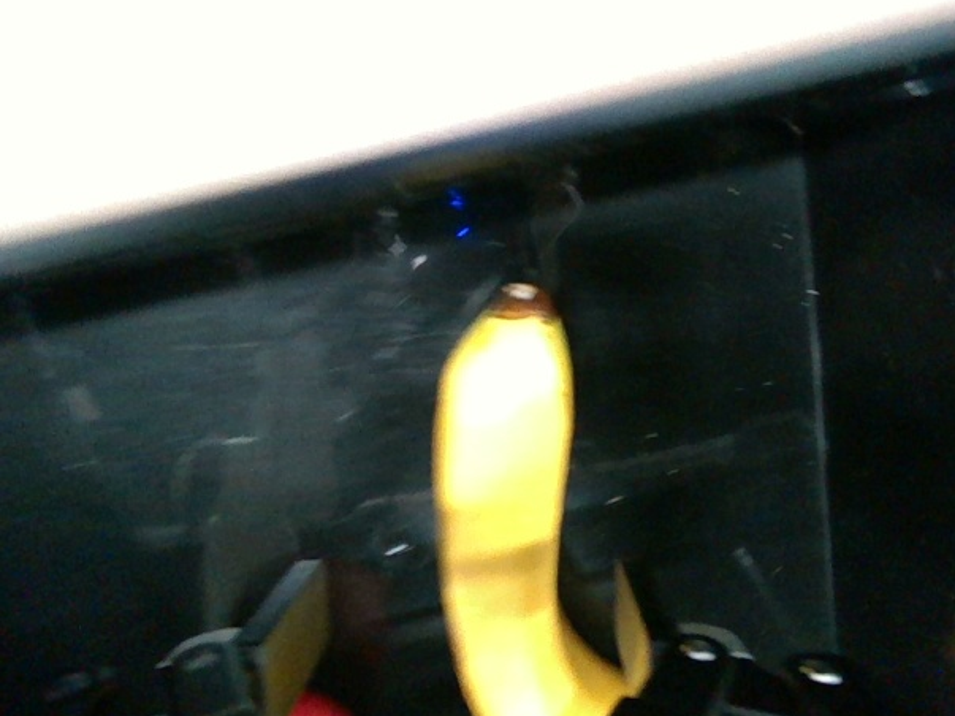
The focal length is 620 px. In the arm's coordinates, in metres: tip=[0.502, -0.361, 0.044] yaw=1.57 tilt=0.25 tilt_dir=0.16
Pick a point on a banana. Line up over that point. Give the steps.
Banana: pixel (504, 487)
Spot straight below the gripper: (473, 561)
Offset right in the image ≈ 0.009 m
Offset up in the image ≈ 0.024 m
Image right, in the arm's axes = (cos(yaw), sin(yaw)) = (cos(1.57), sin(1.57)) = (0.001, 1.000)
Image up, in the arm's axes = (-sin(yaw), cos(yaw)) = (-1.000, 0.001)
Move = offset right × image right + offset up × image up = 0.009 × (0.001, 1.000) + 0.024 × (-1.000, 0.001) = (-0.024, 0.009) m
Goal = tip + move = (0.502, -0.361) + (-0.024, 0.009) = (0.478, -0.352) m
Distance to move = √((-0.024)² + 0.009²) = 0.026 m
Already lined up (within 0.02 m)? 0.026 ≥ 0.02, so no
